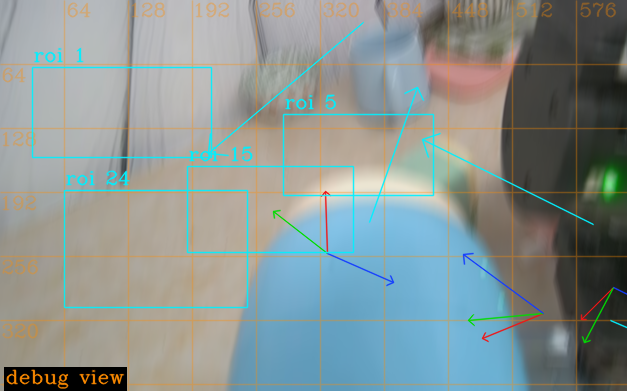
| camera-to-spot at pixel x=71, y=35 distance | 53.8 cm |
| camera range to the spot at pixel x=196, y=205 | 50.2 cm |
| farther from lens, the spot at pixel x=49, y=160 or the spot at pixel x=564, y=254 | the spot at pixel x=49, y=160 |
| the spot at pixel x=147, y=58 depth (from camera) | 57.2 cm |
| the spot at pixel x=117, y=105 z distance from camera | 58.2 cm |
